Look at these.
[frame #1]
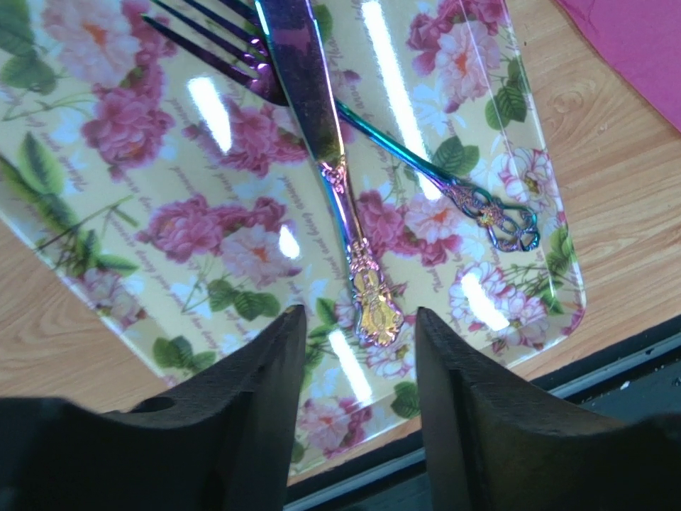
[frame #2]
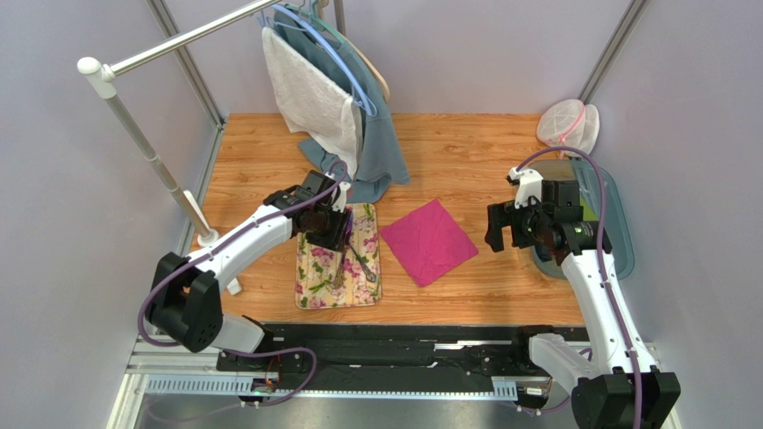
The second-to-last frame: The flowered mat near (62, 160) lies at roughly 193 millimetres from the camera.
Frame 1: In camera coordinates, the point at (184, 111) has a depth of 190 millimetres.
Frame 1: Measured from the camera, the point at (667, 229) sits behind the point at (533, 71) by 49 millimetres.
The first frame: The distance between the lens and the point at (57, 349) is 236 millimetres.
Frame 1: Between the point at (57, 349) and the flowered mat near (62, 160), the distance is 101 millimetres.
